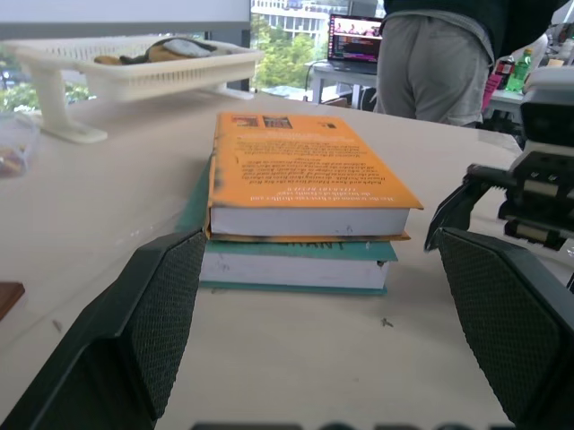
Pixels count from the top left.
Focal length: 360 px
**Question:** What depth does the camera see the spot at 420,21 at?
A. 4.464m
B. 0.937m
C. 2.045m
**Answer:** B. 0.937m

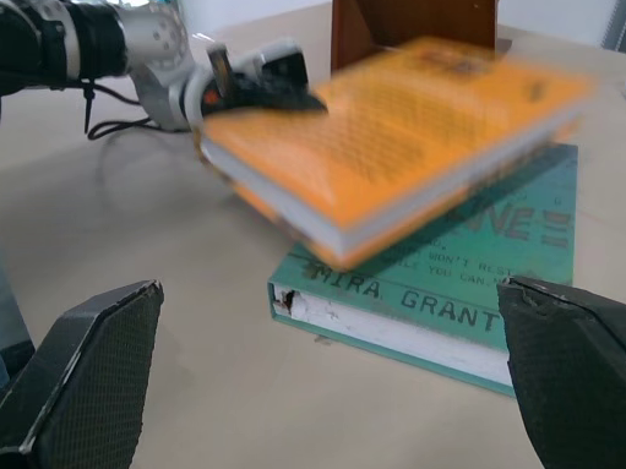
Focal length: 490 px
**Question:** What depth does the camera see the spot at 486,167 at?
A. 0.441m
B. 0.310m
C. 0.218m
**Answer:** B. 0.310m

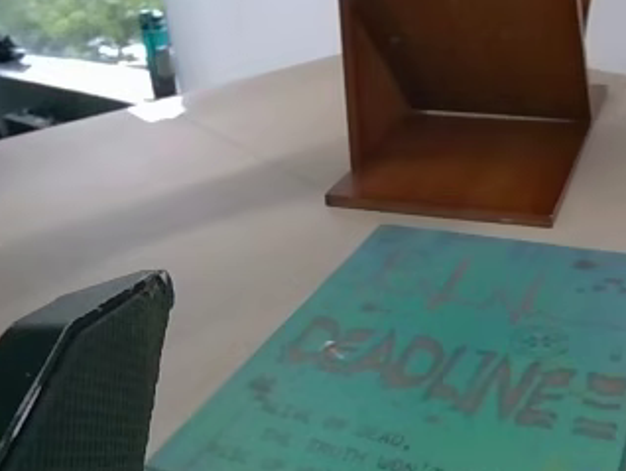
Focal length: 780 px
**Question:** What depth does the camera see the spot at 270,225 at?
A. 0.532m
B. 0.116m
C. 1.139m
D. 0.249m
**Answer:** A. 0.532m

